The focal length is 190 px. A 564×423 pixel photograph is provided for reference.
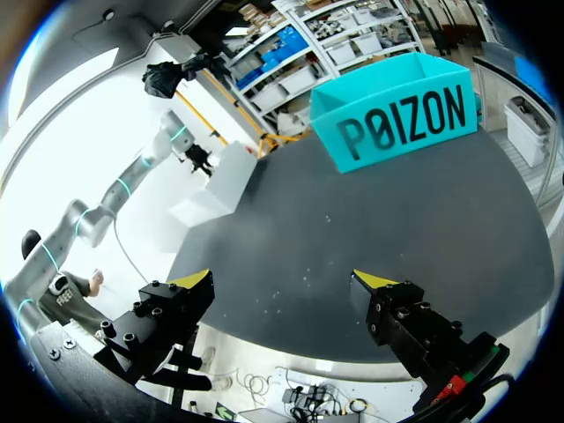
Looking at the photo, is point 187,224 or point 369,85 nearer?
point 369,85

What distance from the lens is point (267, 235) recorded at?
0.462m

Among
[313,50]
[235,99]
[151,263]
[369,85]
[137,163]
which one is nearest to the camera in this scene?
[369,85]

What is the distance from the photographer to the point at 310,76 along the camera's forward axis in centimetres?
171.8

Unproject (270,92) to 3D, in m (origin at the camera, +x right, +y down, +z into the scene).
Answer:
(-0.147, -1.438, 1.973)

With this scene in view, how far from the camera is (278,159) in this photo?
2.289ft

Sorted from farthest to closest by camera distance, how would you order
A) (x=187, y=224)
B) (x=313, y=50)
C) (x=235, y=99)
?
(x=235, y=99) > (x=313, y=50) > (x=187, y=224)

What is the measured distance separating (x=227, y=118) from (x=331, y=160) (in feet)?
6.953

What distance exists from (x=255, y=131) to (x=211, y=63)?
1.167 meters

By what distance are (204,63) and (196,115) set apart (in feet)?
2.171

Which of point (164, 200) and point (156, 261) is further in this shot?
point (164, 200)

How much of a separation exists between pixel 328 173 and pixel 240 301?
38.1 cm

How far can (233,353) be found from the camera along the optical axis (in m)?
1.049

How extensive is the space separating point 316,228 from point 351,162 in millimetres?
172

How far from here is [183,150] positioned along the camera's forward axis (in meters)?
0.671

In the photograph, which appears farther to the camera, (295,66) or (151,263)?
(295,66)

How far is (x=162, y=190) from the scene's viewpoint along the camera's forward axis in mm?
1506

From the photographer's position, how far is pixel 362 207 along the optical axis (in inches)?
13.37

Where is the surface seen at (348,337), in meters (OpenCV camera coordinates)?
(0.095, 0.187, 0.211)

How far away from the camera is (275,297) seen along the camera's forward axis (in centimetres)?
33.4

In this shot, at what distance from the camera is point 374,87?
452mm

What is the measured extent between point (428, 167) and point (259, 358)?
1320 millimetres

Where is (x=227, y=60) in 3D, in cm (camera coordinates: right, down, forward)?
(-77.6, -209.5, 192.6)
